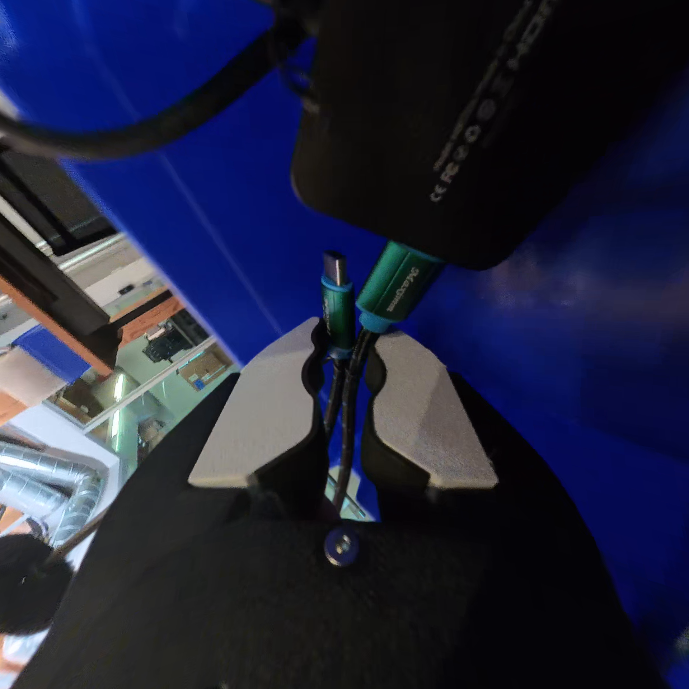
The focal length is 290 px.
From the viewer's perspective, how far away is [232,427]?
0.075 meters

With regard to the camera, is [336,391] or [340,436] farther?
[340,436]

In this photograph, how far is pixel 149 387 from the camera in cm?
324.2

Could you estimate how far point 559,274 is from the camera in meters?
0.104

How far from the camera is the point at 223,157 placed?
0.105 metres

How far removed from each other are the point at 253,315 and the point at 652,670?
0.137 meters

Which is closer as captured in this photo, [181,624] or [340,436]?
[181,624]

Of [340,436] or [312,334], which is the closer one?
[312,334]

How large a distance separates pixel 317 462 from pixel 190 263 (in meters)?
0.088

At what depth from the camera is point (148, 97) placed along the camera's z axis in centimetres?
8.9

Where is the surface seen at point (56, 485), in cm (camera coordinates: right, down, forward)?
(-270.9, 132.4, 271.6)

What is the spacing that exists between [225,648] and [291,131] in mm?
148

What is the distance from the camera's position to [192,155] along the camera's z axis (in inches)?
3.94

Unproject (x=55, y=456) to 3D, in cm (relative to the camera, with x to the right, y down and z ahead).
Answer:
(-292.4, 112.9, 292.1)

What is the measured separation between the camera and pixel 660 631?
0.088 metres

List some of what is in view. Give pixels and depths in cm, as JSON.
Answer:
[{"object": "green plug", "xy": [395, 287], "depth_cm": 9.1}, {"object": "switch", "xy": [429, 130], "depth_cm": 5.4}]

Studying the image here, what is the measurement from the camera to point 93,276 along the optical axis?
10.043 ft

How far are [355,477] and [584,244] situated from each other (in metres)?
0.145
